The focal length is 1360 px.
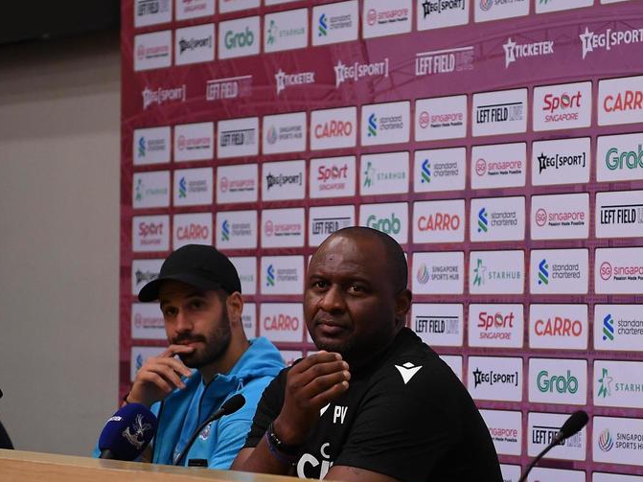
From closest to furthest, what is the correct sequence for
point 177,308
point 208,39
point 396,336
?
point 396,336
point 177,308
point 208,39

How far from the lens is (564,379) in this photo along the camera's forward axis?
357cm

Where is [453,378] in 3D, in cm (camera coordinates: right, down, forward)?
(25, 25, 250)

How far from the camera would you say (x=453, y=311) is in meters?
3.84

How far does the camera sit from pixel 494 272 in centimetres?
374

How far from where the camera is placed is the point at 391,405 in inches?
93.7

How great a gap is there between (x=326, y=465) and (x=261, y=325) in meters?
1.90

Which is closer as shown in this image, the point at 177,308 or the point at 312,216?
the point at 177,308

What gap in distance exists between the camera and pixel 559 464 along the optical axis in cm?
357

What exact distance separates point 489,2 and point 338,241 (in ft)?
4.51

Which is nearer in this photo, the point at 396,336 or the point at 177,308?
the point at 396,336

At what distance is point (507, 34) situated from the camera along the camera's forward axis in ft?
12.3

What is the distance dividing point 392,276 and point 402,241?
1.33 m

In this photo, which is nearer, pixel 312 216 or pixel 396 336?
pixel 396 336

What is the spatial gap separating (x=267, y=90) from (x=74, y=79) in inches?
48.2

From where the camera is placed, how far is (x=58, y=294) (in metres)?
5.32

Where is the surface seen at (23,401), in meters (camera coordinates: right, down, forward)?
(-1.19, 0.64, 5.44)

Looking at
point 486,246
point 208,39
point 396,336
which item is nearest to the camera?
point 396,336

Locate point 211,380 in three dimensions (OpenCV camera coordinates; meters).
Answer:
(-0.25, 0.32, 3.06)

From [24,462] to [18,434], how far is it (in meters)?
3.59

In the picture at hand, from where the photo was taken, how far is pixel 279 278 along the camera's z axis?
14.2ft

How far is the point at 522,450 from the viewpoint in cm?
365

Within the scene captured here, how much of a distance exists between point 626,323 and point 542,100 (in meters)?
0.65
